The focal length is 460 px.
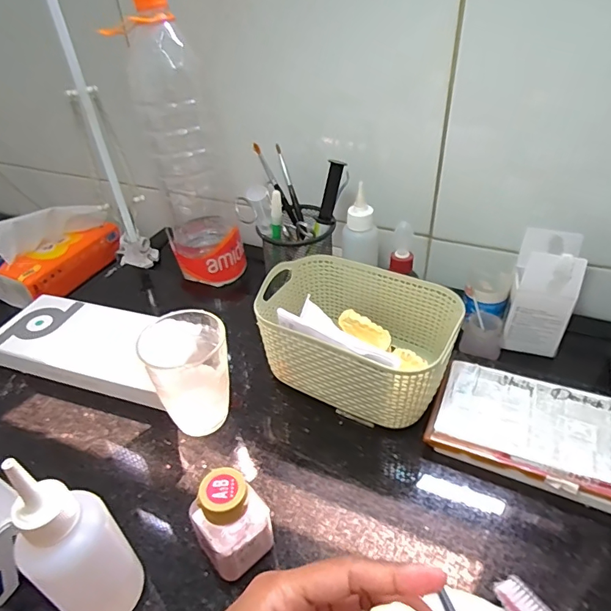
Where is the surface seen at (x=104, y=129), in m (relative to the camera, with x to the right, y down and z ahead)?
(-0.231, -0.202, 0.520)

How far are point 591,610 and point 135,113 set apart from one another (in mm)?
582

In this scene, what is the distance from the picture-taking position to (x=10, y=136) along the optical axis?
868 millimetres

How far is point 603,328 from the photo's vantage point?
0.499 meters

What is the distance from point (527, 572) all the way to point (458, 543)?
44 mm

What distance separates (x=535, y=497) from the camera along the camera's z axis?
33.9 cm

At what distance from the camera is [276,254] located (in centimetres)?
51.2

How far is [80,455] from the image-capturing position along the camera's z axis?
0.384m

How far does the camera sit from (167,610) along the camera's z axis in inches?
11.42

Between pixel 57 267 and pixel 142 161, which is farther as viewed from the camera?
pixel 57 267

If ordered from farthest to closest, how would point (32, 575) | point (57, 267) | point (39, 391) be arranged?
point (57, 267) > point (39, 391) > point (32, 575)

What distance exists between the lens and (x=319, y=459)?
0.369 metres

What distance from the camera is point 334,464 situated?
36.5 centimetres

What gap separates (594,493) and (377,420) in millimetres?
157

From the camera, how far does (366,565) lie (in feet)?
0.725

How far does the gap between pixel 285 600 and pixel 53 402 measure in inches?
12.40

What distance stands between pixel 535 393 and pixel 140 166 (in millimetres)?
505

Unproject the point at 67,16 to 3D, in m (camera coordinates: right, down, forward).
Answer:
(-0.254, -0.308, 0.481)

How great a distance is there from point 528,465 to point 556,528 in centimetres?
4.3

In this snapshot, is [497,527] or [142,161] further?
[142,161]

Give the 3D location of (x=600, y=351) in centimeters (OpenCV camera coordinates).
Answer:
(32.1, 5.0, 49.9)

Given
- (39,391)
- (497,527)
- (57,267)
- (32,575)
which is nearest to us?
(32,575)

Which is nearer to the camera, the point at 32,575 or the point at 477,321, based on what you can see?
the point at 32,575
